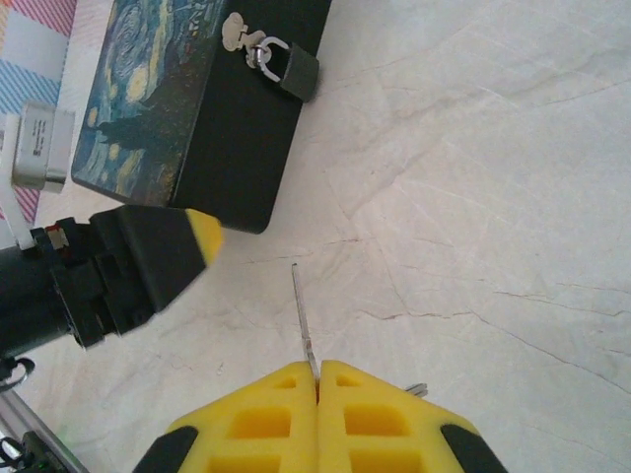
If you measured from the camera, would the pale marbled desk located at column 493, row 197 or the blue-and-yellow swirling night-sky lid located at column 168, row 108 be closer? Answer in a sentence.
That would be the pale marbled desk.

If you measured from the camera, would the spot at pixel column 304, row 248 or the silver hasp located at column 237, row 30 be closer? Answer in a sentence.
That would be the silver hasp located at column 237, row 30.

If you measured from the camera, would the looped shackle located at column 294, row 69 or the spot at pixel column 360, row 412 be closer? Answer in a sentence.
That would be the spot at pixel column 360, row 412.

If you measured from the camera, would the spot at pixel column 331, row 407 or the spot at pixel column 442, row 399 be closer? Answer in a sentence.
That would be the spot at pixel column 331, row 407.

